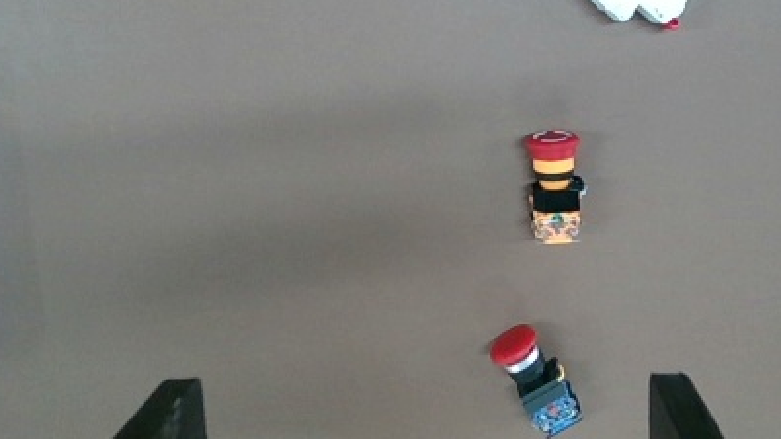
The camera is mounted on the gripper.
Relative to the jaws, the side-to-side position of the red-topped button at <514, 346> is 42 mm to the right.
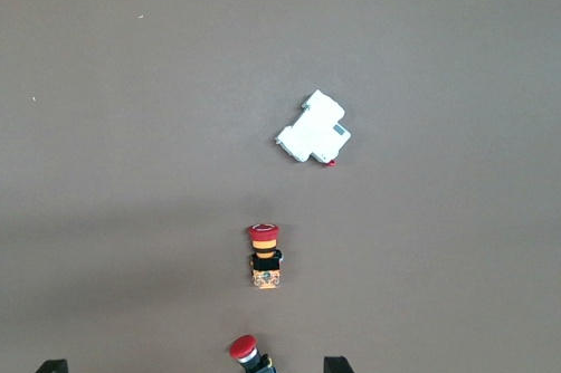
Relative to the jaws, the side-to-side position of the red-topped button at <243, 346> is 37 mm to the right.
